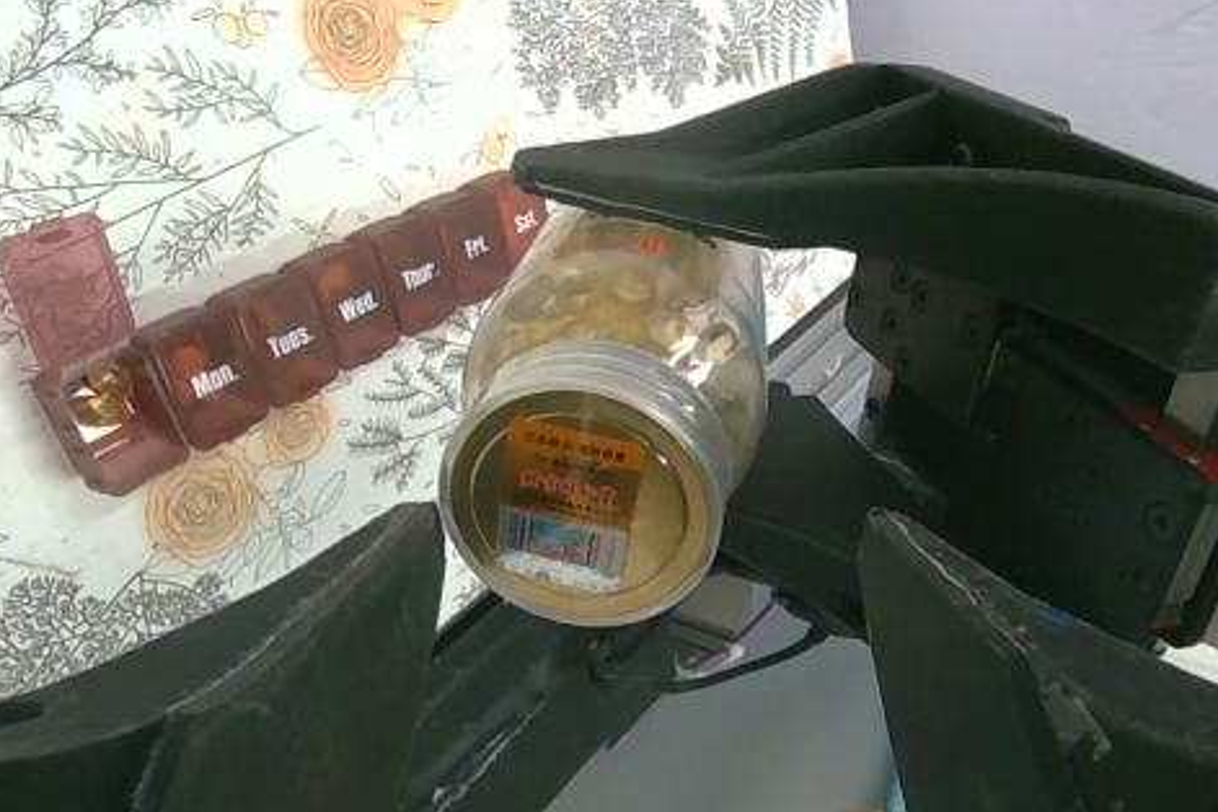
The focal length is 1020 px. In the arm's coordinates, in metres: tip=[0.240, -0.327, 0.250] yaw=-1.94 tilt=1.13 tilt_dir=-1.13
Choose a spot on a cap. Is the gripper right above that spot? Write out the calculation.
Cap: pixel (63, 277)
Going straight down, the gripper lands at: (650, 532)
Error right in the picture: about 0.013 m, after correcting for the viewing angle (in raw pixels, the point is left of the landing spot)
Error up in the picture: about 0.033 m
Picture right, in the arm's axes = (cos(yaw), sin(yaw)) = (cos(-1.94), sin(-1.94)) = (-0.361, -0.933)
Picture up, in the arm's axes = (-sin(yaw), cos(yaw)) = (0.933, -0.361)
Move = error right * picture right + error up * picture up = 0.013 * (-0.361, -0.933) + 0.033 * (0.933, -0.361) = (0.026, -0.024) m
Target = tip + move = (0.240, -0.327) + (0.026, -0.024) = (0.266, -0.351) m
Distance to move = sqrt(0.026^2 + (-0.024)^2) = 0.035 m
Lined up (within 0.02 m)? 0.035 >= 0.02, so no
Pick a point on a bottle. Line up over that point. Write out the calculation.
Bottle: pixel (614, 381)
Going straight down, the gripper lands at: (650, 532)
Error right in the picture: about -0.013 m
Error up in the picture: about 0.024 m
Picture right, in the arm's axes = (cos(yaw), sin(yaw)) = (cos(-1.94), sin(-1.94)) = (-0.361, -0.933)
Picture up, in the arm's axes = (-sin(yaw), cos(yaw)) = (0.933, -0.361)
Move = error right * picture right + error up * picture up = -0.013 * (-0.361, -0.933) + 0.024 * (0.933, -0.361) = (0.027, 0.003) m
Target = tip + move = (0.240, -0.327) + (0.027, 0.003) = (0.267, -0.324) m
Distance to move = sqrt(0.027^2 + 0.003^2) = 0.027 m
Lined up before moving (within 0.02 m)? 0.027 >= 0.02, so no
